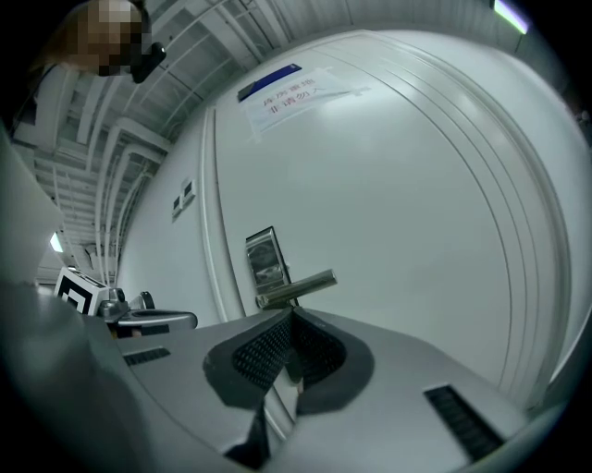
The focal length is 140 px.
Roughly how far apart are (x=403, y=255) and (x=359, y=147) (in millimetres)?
221

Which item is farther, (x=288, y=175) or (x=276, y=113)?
(x=276, y=113)

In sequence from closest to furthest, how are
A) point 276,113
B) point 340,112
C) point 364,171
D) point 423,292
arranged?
point 423,292 → point 364,171 → point 340,112 → point 276,113

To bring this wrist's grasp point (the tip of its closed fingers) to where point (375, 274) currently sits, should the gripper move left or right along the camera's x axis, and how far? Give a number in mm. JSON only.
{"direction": "right", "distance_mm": 132}

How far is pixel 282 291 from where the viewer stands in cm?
18.4

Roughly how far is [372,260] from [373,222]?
2.47 inches

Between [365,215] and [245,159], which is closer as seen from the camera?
[365,215]

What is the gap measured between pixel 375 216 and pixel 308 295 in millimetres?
176

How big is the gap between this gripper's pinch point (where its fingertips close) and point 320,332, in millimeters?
42

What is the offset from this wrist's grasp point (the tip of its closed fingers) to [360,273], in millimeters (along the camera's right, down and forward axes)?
(110, 4, 105)

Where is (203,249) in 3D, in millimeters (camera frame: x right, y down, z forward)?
(-299, 35, 402)

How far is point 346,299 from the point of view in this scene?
212mm

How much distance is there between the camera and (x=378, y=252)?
206mm

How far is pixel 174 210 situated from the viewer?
53.4 centimetres

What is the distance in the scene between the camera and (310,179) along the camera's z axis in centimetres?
26.3

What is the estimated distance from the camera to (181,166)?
1.915ft

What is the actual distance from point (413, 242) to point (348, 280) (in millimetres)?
124

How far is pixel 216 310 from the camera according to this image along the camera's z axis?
1.157ft

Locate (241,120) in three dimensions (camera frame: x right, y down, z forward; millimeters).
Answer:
(-189, -408, 377)

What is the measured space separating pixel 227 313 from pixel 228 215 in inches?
9.90

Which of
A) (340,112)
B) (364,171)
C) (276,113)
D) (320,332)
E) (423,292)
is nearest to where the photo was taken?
(320,332)

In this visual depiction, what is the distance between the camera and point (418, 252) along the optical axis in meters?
0.183

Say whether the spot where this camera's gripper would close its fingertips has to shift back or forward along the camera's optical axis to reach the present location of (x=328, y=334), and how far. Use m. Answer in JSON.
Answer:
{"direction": "back", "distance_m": 0.042}

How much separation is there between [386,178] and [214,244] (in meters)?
0.434

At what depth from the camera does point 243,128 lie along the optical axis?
364 millimetres

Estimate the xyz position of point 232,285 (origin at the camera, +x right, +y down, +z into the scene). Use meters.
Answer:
(-0.155, 0.114, 0.312)

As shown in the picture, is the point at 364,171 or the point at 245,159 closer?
the point at 364,171
